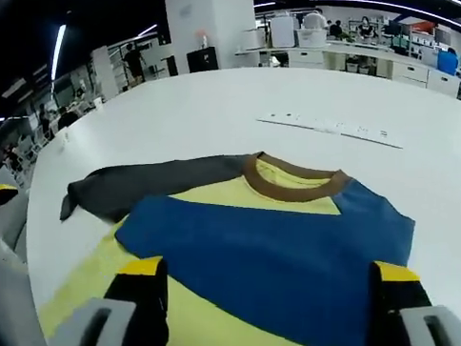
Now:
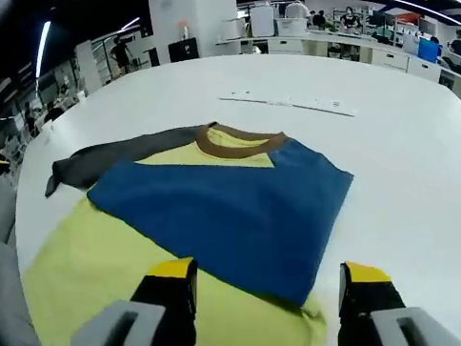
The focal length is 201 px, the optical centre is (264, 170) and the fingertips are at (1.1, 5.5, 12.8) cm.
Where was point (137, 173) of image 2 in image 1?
[175, 213]
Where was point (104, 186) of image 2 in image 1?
[134, 225]
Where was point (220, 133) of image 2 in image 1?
[272, 168]
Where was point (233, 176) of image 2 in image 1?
[296, 225]
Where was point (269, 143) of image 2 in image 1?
[330, 184]
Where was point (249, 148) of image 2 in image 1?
[308, 189]
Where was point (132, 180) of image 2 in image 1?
[170, 221]
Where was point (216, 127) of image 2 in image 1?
[264, 158]
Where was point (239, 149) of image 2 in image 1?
[298, 190]
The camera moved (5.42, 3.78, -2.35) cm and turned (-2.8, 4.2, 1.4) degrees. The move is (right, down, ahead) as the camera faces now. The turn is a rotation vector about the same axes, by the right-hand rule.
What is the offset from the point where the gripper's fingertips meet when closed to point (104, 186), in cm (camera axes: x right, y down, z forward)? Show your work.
Match in image 1: (134, 225)
Lens distortion: too large to triangulate
Depth by eye ≈ 21.6 cm
Right of the camera ≈ -22.4 cm
Down from the camera ≈ 2.3 cm
From the fingertips = (right, down, depth) - fingertips = (-22.4, 2.3, 21.6) - (1.1, 5.5, 12.8) = (-23.5, -3.2, 8.8) cm
Is that point where the fingertips would close? no
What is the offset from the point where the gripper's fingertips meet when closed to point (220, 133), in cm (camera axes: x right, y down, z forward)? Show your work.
Match in image 1: (272, 168)
Lens distortion: small
Corrected for the turn = (272, 168) rotated by (2.8, -4.2, -1.4) degrees = (257, 158)
Shift in x = 257 - 220 = 37 px
Pixels from centre = 257 - 264 = -7 px
Depth = (focal length × move right - pixels from centre × move ahead) / shift = (201 × 5.42 - (-7) × (-2.35)) / 37 = (1089.42 - 16.45) / 37 = 1072.97 / 37 = 29.0 cm
Right of the camera = (x - centre x) × depth / focal length = (220 - 264) × 29.0 / 201 = -6.3 cm
Down from the camera = (y - centre y) × depth / focal length = (133 - 170) × 29.0 / 201 = -5.3 cm
From the fingertips = (right, down, depth) - fingertips = (-6.3, -5.3, 29.0) - (1.1, 5.5, 12.8) = (-7.4, -10.8, 16.2) cm
Is that point where the fingertips would close? no
